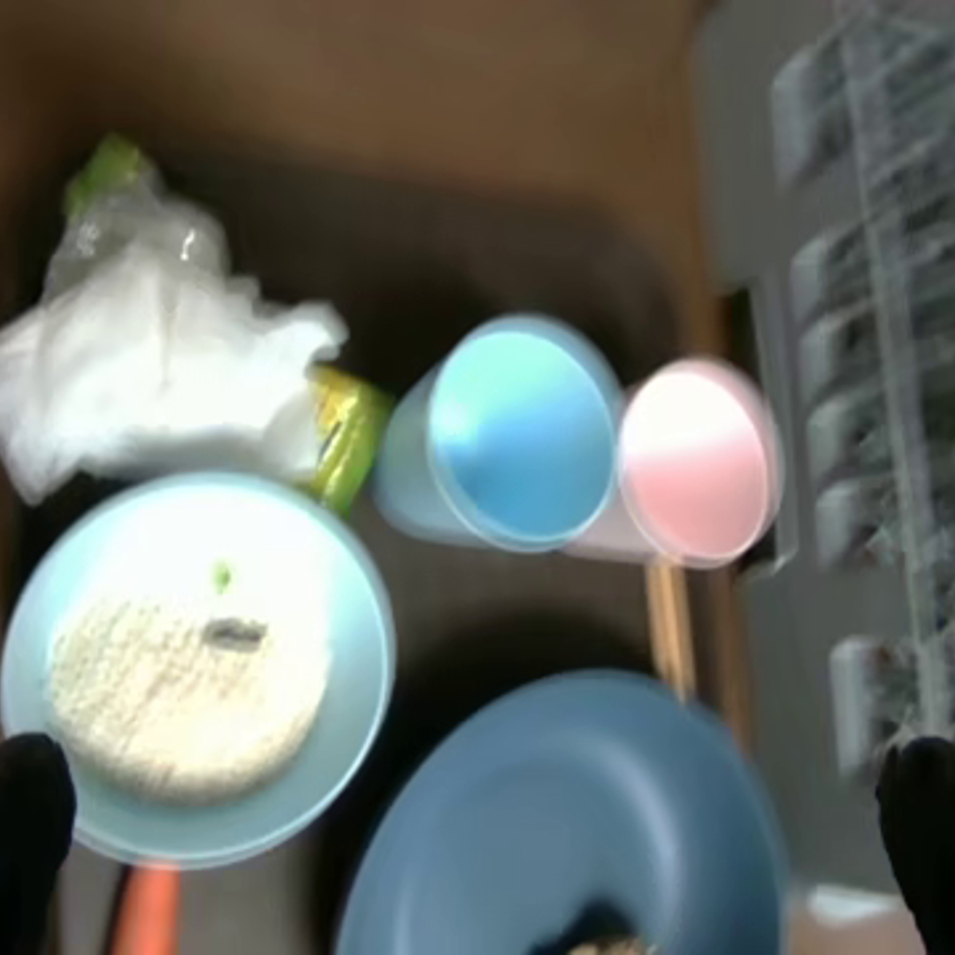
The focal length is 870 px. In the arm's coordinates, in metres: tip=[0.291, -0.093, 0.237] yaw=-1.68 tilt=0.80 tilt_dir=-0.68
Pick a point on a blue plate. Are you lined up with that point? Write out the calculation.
Blue plate: at (579, 807)
Where the gripper would land, going straight down: (151, 685)
Gap right in the image ≈ 0.183 m
Gap up in the image ≈ -0.054 m
Image right, in the arm's axes = (cos(yaw), sin(yaw)) = (cos(-1.68), sin(-1.68)) = (-0.109, -0.994)
Image up, in the arm's axes = (-sin(yaw), cos(yaw)) = (0.994, -0.109)
Move = gap right × image right + gap up × image up = 0.183 × (-0.109, -0.994) + (-0.054) × (0.994, -0.109) = (-0.074, -0.176) m
Target = tip + move = (0.291, -0.093) + (-0.074, -0.176) = (0.217, -0.269) m
Length of the move = √((-0.074)² + (-0.176)²) = 0.191 m
Lined up (within 0.02 m)? 0.191 ≥ 0.02, so no
